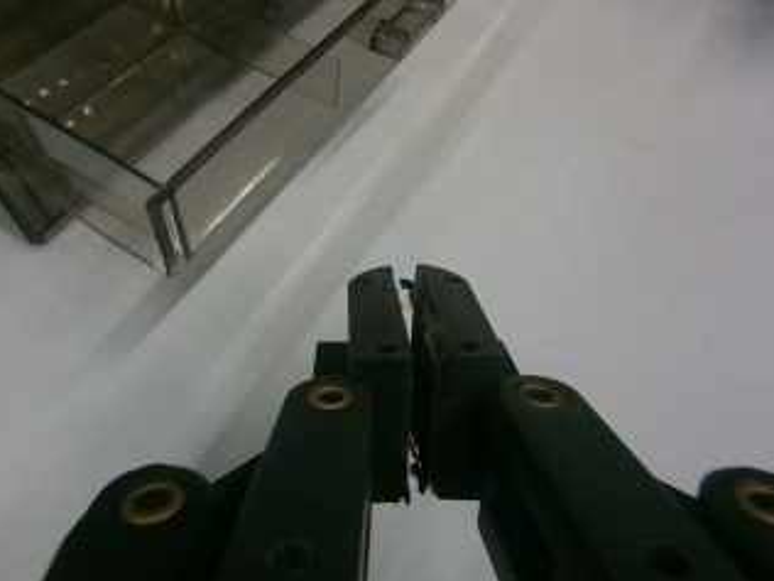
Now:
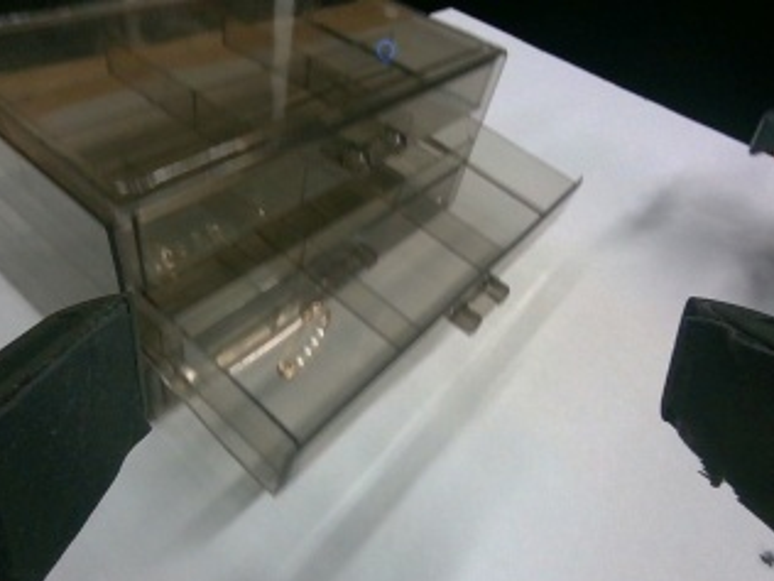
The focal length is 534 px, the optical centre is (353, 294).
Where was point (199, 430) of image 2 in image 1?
[97, 242]
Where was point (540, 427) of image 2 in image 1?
[507, 176]
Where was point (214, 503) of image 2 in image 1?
[129, 315]
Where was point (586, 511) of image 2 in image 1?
[568, 252]
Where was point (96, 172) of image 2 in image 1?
out of view
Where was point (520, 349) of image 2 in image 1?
[477, 98]
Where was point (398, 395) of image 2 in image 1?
[334, 169]
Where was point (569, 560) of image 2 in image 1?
[552, 304]
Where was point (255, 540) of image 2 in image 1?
[183, 343]
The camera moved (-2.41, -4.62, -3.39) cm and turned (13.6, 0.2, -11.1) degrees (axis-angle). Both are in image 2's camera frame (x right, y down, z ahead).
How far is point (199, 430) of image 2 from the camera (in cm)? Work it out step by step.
In image 1: (97, 242)
Lens distortion: small
With the camera's turn undone = (97, 242) rotated by (-13.6, -0.2, 11.1) degrees = (99, 320)
Parallax in y = 320 - 430 = -110 px
Pixels from centre = 320 - 294 = 26 px
Depth = (focal length * move down - pixels from centre * move ahead) / parallax = (534 * (-4.62) - 26 * (-3.39)) / (-110) = (-2467.08 - (-88.14)) / (-110) = -2378.94 / (-110) = 21.6 cm
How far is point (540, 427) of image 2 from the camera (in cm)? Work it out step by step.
In image 1: (507, 176)
Lens distortion: small
With the camera's turn undone = (507, 176) rotated by (-13.6, -0.2, 11.1) degrees = (510, 335)
Parallax in y = 335 - 427 = -92 px
Pixels from centre = 335 - 294 = 41 px
Depth = (focal length * move down - pixels from centre * move ahead) / parallax = (534 * (-4.62) - 41 * (-3.39)) / (-92) = (-2467.08 - (-138.99)) / (-92) = -2328.09 / (-92) = 25.3 cm
